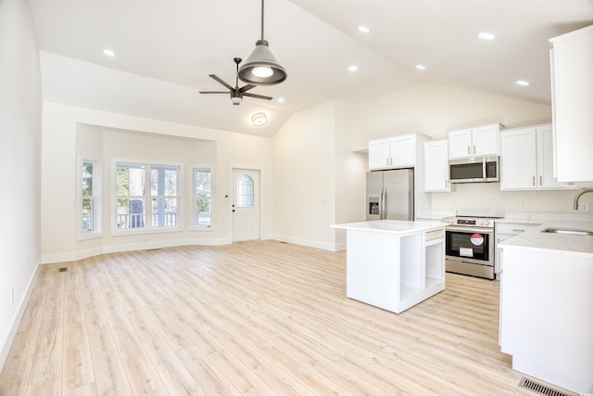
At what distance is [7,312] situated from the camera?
2.45 m

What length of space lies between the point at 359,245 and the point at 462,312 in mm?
1322

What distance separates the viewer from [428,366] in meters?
2.13

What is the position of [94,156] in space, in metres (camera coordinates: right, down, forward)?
(-4.36, -0.90, 6.13)

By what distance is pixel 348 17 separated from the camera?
318 cm

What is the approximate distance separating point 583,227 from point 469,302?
1824 millimetres

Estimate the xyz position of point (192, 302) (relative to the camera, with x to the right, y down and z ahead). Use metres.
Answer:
(-1.27, 1.27, 3.45)

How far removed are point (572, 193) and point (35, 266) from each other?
8.14 meters

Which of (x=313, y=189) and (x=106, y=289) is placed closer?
(x=106, y=289)

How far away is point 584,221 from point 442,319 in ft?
9.30

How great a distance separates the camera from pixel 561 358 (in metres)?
1.91

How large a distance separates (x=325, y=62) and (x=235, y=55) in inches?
59.5

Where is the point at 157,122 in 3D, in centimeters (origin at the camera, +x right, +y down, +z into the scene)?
(-326, -175, 662)

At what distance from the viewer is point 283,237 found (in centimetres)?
814

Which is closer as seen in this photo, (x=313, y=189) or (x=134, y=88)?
(x=134, y=88)

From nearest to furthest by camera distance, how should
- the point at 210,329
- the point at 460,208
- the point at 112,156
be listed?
the point at 210,329
the point at 460,208
the point at 112,156

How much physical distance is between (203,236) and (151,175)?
79.2 inches

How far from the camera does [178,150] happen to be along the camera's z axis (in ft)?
24.6

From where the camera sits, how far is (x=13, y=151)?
2.61 m

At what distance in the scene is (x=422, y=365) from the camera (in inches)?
84.5

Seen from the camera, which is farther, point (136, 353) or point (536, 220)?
point (536, 220)

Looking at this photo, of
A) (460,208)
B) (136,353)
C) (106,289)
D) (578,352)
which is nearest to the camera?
(578,352)

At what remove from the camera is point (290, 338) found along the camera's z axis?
2.57m
